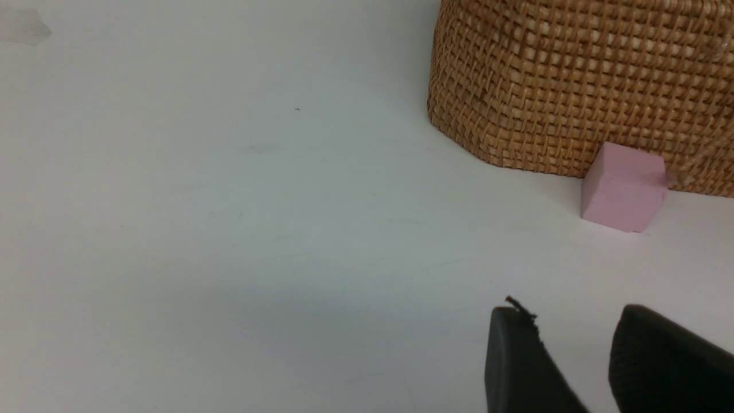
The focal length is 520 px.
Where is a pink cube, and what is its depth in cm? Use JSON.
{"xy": [624, 187], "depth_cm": 28.3}
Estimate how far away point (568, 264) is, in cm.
27.8
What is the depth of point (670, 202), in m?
0.325
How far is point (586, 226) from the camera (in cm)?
30.0
